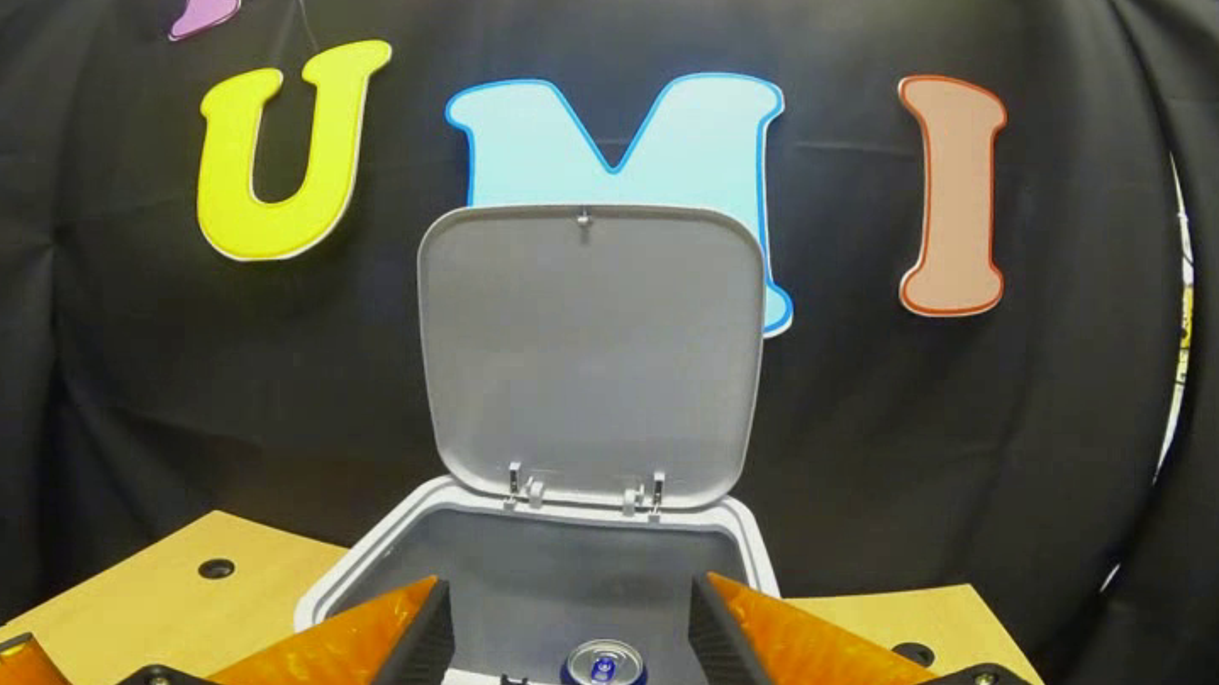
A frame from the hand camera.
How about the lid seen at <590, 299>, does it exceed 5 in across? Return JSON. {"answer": true}
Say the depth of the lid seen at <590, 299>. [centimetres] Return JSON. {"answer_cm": 28.6}
